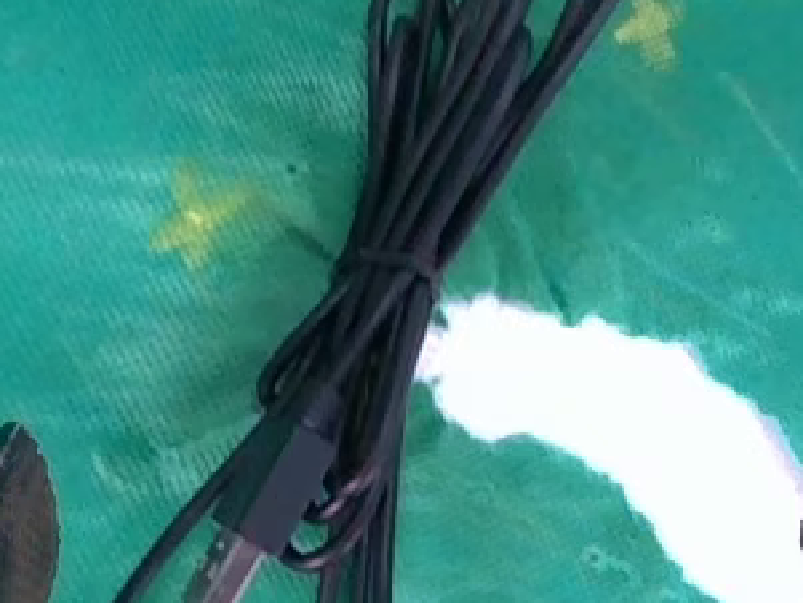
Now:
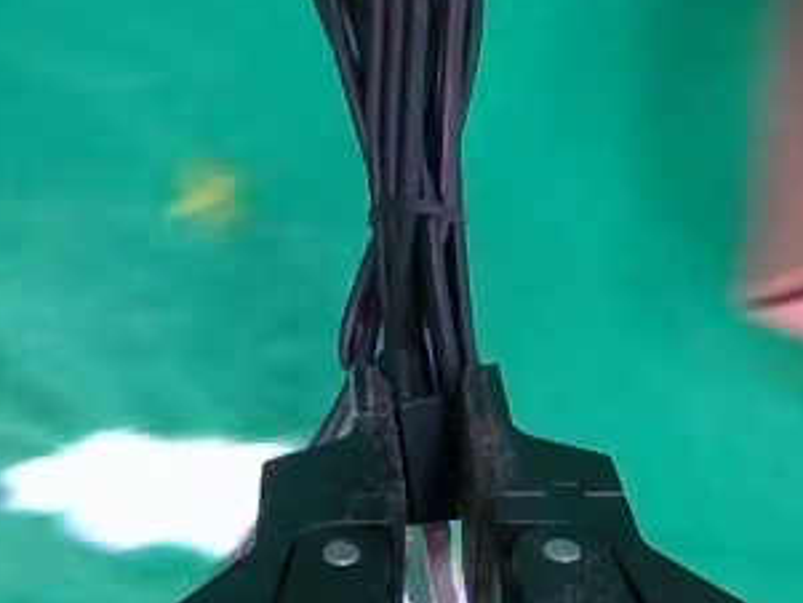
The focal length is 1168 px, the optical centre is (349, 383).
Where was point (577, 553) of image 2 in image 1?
on the gripper
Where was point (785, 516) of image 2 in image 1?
out of view
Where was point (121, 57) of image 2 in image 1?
out of view
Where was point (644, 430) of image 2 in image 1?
out of view
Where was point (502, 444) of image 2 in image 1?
on the gripper
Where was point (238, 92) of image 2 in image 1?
out of view
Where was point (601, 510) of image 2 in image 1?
on the gripper
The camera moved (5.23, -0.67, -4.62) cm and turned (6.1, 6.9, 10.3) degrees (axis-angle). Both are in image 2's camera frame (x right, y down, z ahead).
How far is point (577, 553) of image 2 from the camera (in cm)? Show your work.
Same point in image 1: it moves with the camera, so can't triangulate
Estimated depth ≈ 11.1 cm
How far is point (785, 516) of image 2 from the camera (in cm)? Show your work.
Same point in image 1: out of view, so can't triangulate
Estimated depth ≈ 32.2 cm
